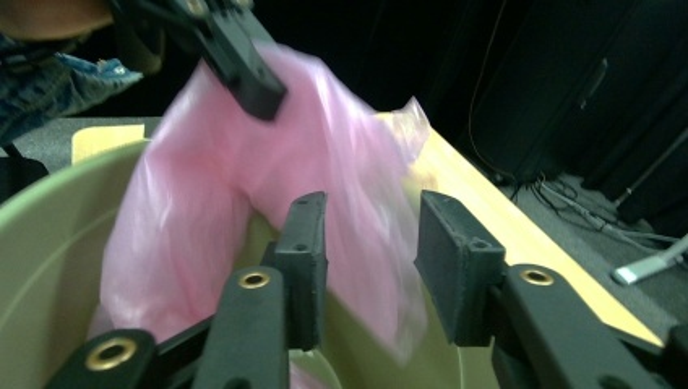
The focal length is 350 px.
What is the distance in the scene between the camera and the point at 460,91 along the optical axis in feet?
5.352

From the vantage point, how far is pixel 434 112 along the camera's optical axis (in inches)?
67.54

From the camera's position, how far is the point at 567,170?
1.981 metres

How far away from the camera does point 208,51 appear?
0.135m

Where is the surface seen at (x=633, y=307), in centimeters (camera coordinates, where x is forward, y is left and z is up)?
(139.1, -115.3, -44.9)

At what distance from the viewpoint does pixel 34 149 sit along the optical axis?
1321 mm

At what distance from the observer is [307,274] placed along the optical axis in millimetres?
70

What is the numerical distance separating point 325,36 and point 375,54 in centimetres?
25.6

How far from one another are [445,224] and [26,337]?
0.176 metres

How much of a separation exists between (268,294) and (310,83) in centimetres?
10.1

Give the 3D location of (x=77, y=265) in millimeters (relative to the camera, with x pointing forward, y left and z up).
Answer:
(169, 128, -34)

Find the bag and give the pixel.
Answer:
[244, 201]

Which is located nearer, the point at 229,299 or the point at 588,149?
the point at 229,299

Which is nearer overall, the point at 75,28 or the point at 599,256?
the point at 75,28

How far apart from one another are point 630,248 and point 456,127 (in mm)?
1013

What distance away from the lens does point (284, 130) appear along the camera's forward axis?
15.4cm

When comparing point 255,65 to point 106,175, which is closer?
point 255,65

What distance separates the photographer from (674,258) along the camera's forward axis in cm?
156.4
